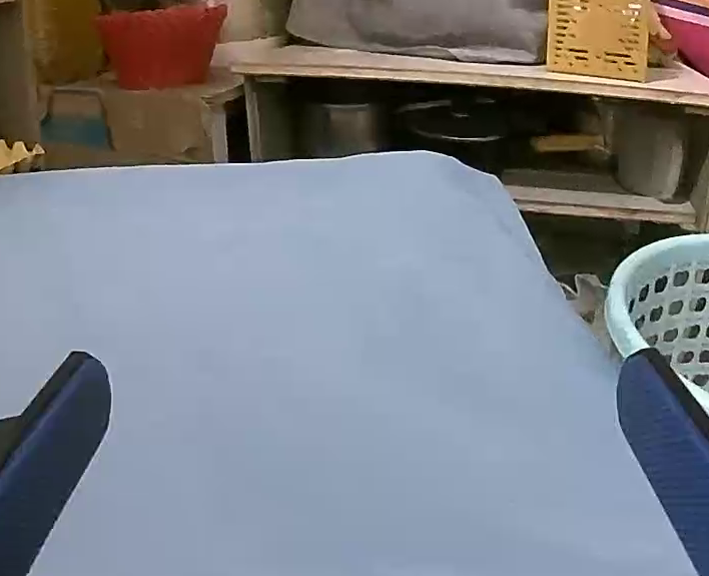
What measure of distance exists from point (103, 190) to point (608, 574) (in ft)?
1.779

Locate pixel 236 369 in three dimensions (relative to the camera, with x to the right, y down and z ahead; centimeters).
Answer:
(-6.4, 4.6, 33.7)

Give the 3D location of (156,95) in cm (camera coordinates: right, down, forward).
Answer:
(-29.6, -27.8, 85.3)

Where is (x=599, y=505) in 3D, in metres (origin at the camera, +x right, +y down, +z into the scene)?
(0.101, 0.095, 0.236)

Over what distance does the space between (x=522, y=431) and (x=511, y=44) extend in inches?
29.57

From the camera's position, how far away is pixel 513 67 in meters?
0.870

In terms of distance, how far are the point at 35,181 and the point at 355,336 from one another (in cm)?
43.3

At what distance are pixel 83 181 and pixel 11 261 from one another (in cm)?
17.4

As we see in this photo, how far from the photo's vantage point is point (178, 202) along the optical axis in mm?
552

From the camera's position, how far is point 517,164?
101.5cm

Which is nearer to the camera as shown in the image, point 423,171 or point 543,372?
point 543,372

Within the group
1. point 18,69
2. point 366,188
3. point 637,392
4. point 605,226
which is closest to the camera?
point 637,392

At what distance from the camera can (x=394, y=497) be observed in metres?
0.252

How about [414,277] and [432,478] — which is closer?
[432,478]

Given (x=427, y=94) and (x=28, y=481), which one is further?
(x=427, y=94)

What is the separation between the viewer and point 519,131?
3.142 ft

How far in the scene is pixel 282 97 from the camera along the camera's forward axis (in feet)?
3.311

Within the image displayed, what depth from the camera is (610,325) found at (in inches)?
13.03

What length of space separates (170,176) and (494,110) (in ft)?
1.932

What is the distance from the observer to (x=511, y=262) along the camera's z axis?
0.435 metres

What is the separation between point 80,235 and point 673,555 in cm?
47.8

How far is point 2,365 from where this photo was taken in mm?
327

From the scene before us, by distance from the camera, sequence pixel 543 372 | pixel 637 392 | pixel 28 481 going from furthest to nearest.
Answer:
pixel 543 372 → pixel 637 392 → pixel 28 481
